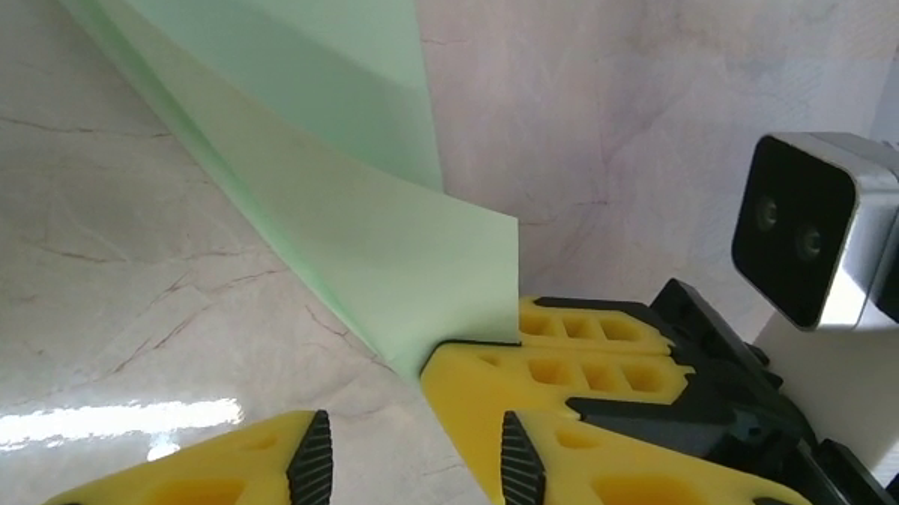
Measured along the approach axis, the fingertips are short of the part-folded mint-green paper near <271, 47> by 2 inches.
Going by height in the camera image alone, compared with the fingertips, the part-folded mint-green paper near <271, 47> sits higher.
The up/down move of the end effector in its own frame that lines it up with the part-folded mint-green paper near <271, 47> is 2 inches up.
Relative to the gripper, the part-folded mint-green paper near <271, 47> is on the left.
